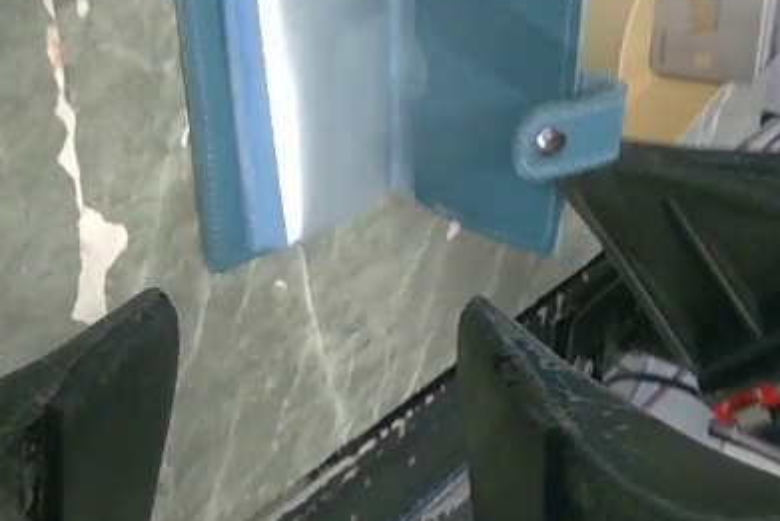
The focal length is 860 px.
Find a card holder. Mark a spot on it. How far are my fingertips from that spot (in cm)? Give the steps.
Where the fingertips would meet: pixel (313, 302), depth ≈ 14.9 cm
Card holder: pixel (378, 10), depth ≈ 27.5 cm
Forward = object depth - fingertip depth = 27.5 - 14.9 = 12.6 cm
Right of the fingertips ≈ 1.5 cm
Down from the fingertips ≈ -7.8 cm
Total distance = √(forward² + right² + down²) = √(12.6² + 1.5² + (-7.8)²) = 14.9 cm
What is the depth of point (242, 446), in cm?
30.5
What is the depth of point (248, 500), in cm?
31.5
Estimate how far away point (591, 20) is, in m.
0.36
